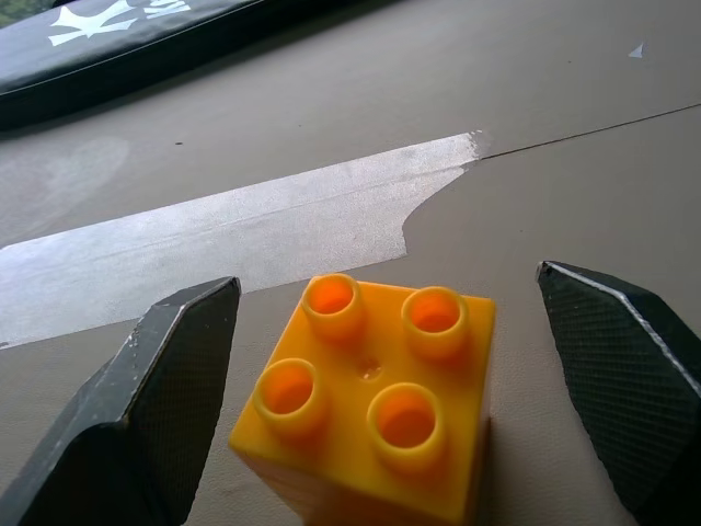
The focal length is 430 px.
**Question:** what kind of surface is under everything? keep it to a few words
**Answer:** a grayish-beige surface with silvery tape

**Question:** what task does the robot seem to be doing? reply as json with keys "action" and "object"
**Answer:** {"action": "reaching to grasp", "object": "yellow-orange toy block"}

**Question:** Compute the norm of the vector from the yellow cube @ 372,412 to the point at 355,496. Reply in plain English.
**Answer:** Straight-line distance, the yellow cube @ 372,412 to the point at 355,496: 0.016 metres.

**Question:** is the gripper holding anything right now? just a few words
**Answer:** no, its jaws are open

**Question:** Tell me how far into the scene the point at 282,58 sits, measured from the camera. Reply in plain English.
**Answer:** The camera depth at the point at 282,58 is 0.296 metres.

